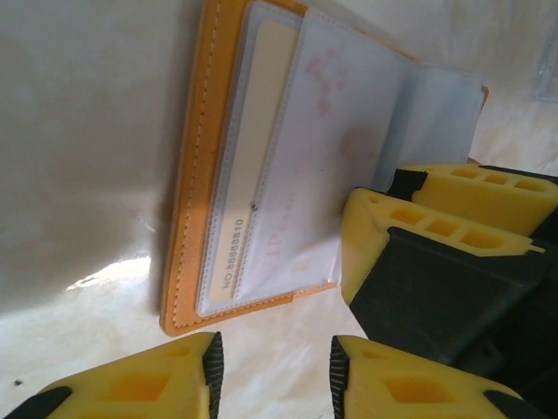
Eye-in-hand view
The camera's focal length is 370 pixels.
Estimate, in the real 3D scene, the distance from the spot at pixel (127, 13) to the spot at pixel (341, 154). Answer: About 7.8 cm
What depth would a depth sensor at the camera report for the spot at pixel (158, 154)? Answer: About 10.0 cm
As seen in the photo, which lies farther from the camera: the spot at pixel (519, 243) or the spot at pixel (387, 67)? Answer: The spot at pixel (387, 67)
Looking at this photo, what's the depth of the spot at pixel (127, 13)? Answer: About 8.4 cm
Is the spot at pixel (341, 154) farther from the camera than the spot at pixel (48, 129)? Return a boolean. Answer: True
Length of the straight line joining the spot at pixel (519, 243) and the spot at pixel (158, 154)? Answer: About 10.2 cm
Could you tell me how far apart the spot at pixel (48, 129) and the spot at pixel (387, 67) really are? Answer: About 10.7 cm
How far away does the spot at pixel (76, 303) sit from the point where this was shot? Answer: About 10.0 cm
